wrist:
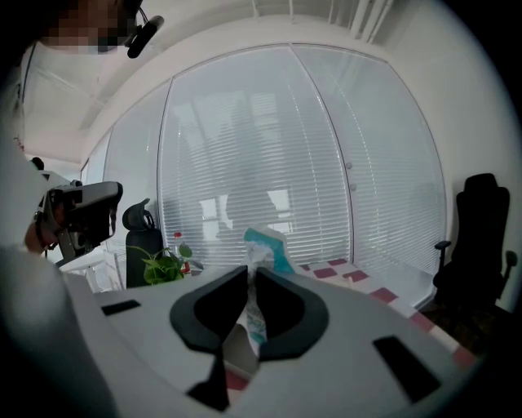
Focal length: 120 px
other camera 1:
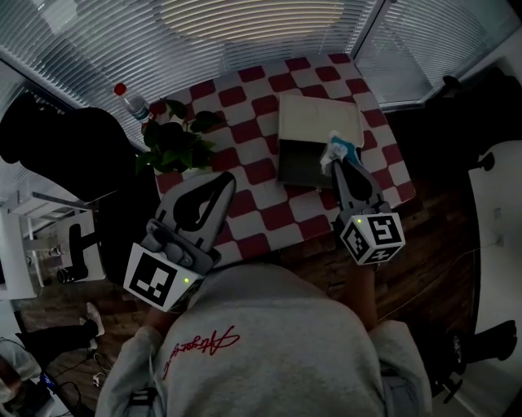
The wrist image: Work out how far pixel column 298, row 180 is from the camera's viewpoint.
Roughly 565 mm.

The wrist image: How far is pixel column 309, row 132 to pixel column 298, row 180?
Roughly 263 mm.

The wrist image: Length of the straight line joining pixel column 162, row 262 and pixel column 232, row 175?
Roughly 484 mm.

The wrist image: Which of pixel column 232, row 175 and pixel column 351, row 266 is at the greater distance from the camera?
Pixel column 232, row 175.

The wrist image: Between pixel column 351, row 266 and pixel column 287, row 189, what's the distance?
Roughly 455 mm.

